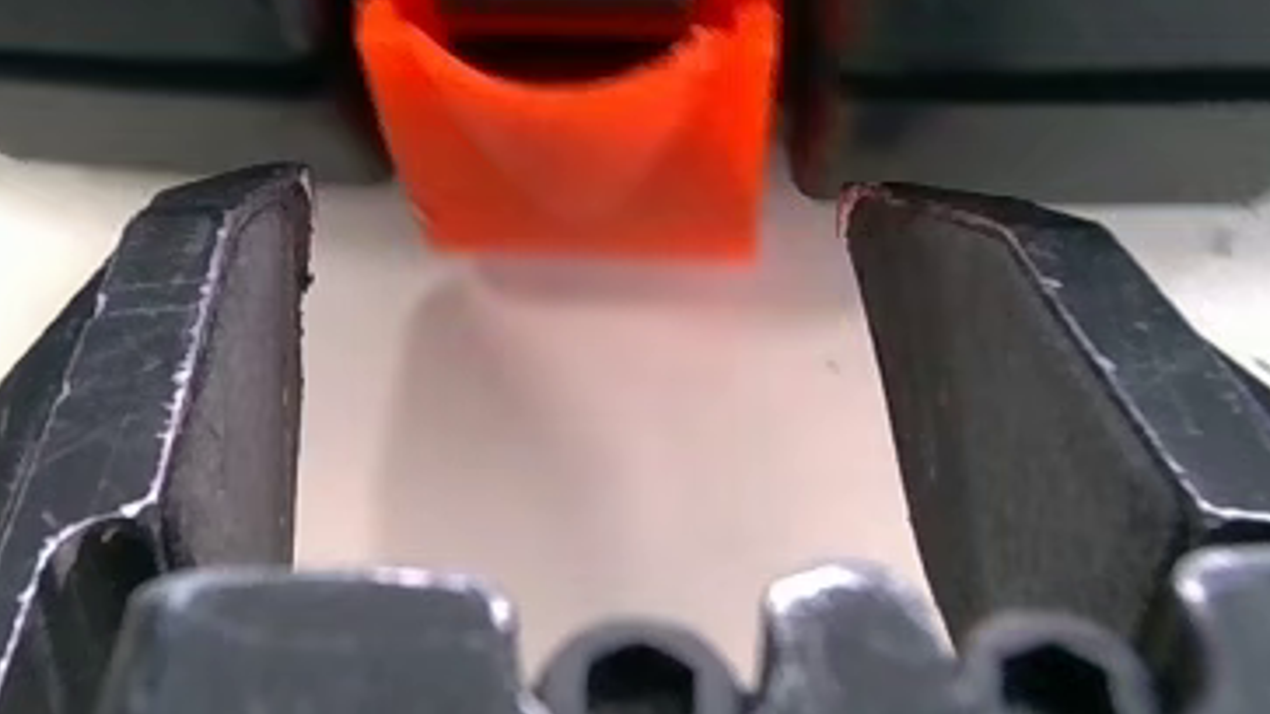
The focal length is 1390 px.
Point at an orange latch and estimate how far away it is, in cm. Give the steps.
Location: (568, 61)
Endpoints: (364, 73), (774, 77)
Size in the image = sqrt((774 - 364)^2 + (77 - 73)^2) = 410 px
Real size: about 2.6 cm
Depth = focal length * real size / size in the image = 1390 * 2.6 / 410 = 8.8 cm
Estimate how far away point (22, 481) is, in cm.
6.4
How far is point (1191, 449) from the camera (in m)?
0.065
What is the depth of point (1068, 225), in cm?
8.6
